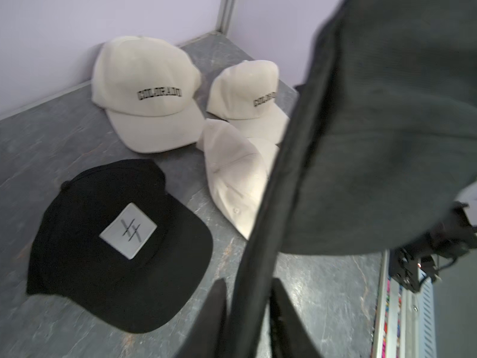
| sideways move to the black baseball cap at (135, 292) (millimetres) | 137 to the left |
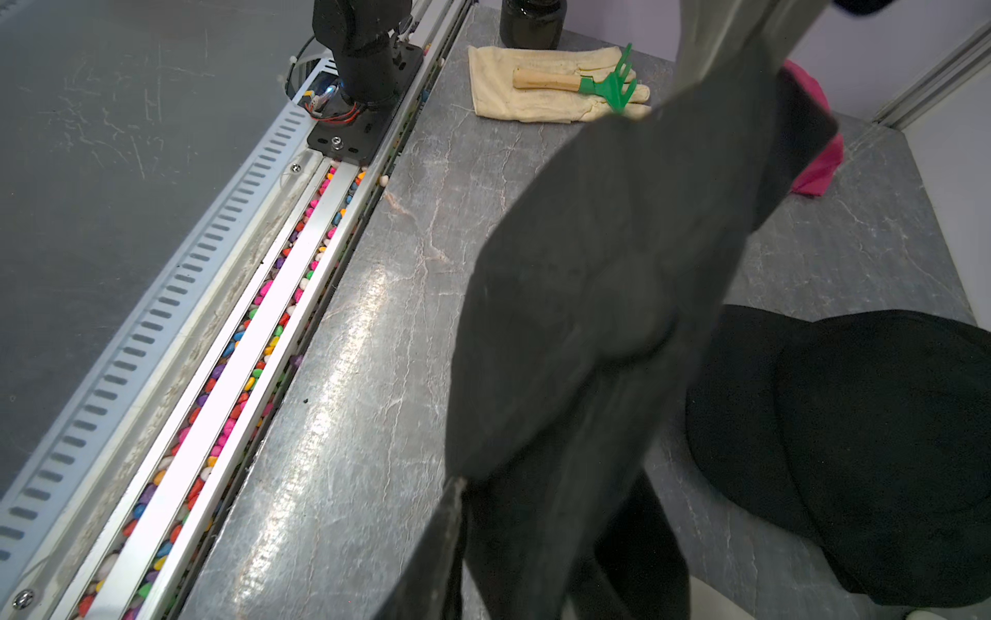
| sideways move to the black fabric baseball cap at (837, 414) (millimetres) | 258 to the right |
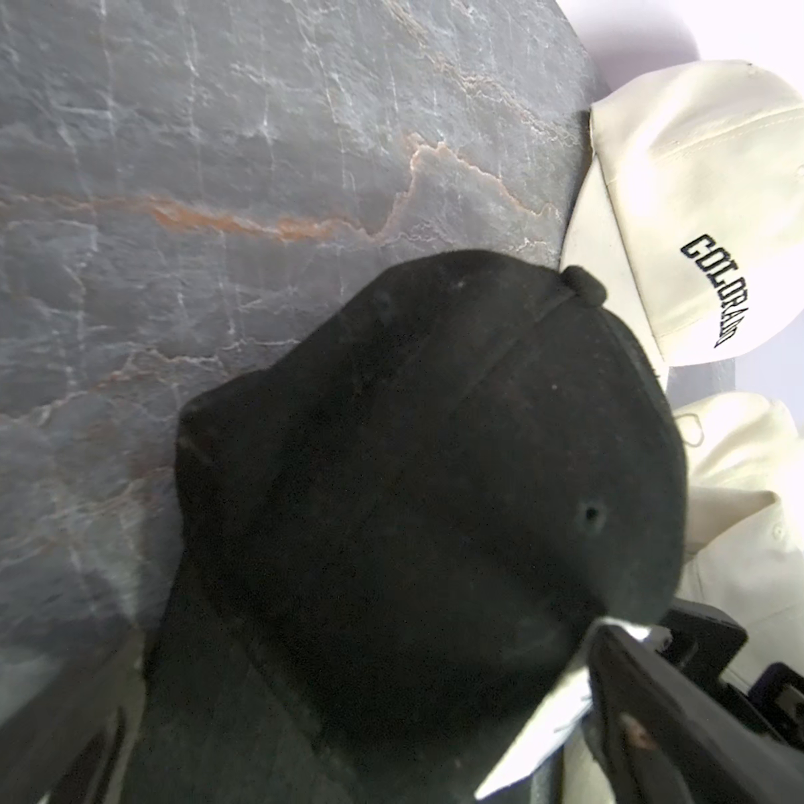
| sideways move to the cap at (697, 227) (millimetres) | 189 to the right |
